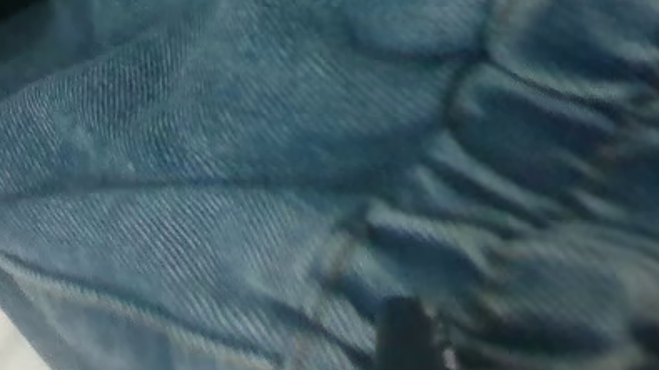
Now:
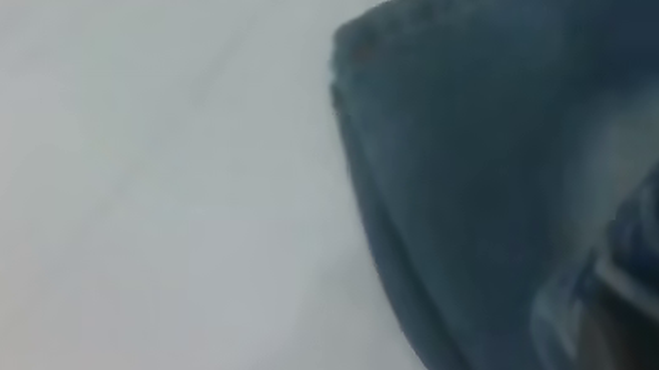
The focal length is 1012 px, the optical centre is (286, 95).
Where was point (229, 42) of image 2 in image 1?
out of view
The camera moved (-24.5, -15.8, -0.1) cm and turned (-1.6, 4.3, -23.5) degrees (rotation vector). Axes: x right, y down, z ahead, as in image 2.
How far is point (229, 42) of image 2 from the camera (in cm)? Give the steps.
Match in image 1: out of view, so can't triangulate
Estimated depth ≈ 47.0 cm
